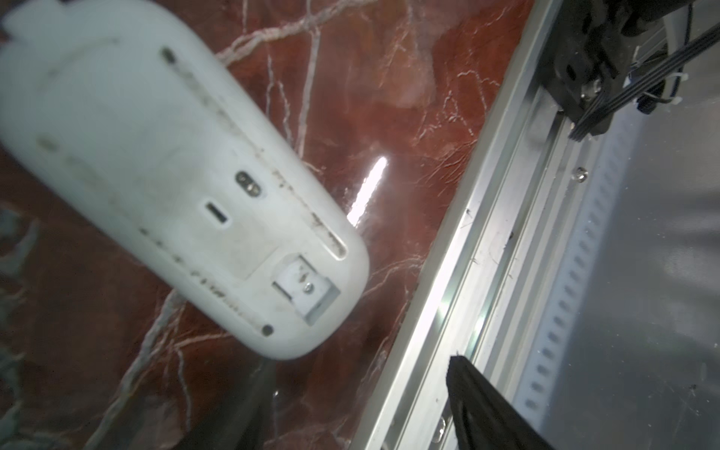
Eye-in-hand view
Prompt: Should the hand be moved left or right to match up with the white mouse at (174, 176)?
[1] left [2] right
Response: [1]

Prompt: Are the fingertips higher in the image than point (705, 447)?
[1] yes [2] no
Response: [1]

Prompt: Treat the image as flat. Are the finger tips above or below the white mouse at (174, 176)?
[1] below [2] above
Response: [1]

